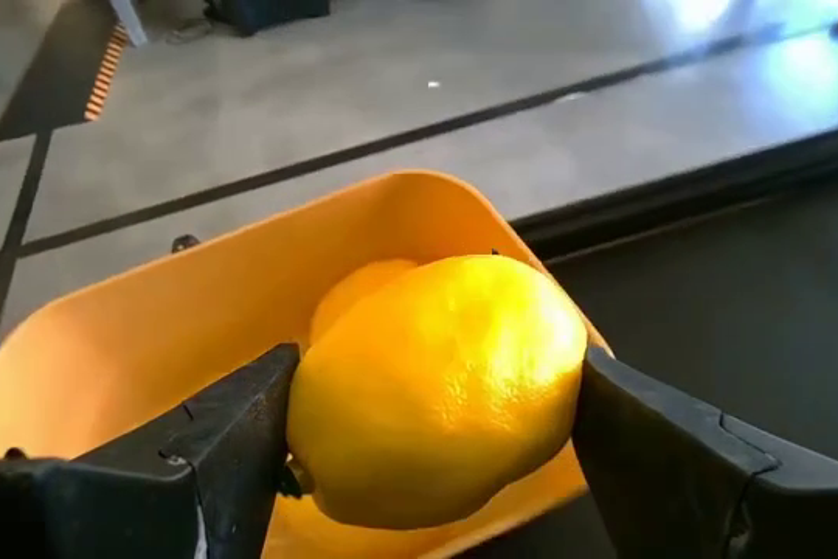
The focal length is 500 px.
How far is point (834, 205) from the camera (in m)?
0.280
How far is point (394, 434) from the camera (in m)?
0.085
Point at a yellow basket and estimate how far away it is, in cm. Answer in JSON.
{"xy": [135, 351], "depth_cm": 23.2}
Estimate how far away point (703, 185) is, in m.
0.283
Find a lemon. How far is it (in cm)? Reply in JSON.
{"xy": [438, 388], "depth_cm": 8.6}
